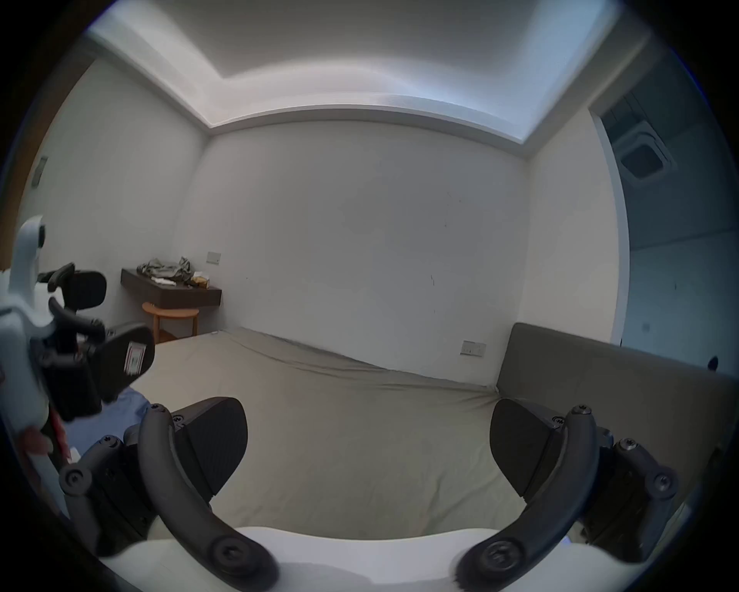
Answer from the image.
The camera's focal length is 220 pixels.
Q1. Of the point at (458, 407) and the point at (423, 231), which has the smaller depth?
A1. Going with the point at (458, 407).

Q2. How far from the point at (458, 407) is the point at (534, 308)?
A2. I'd say 80 cm.

Q3. What's the front-to-back distance from the point at (534, 308) to the point at (319, 197), relative to the camera?
A3. It's 33 cm farther away.

Q4. I'd like the distance from the camera to the point at (313, 325).
A4. I'd estimate 151 cm.

Q5. How far off is the point at (420, 142) from whoever took this picture?
A5. I'd say 140 cm.

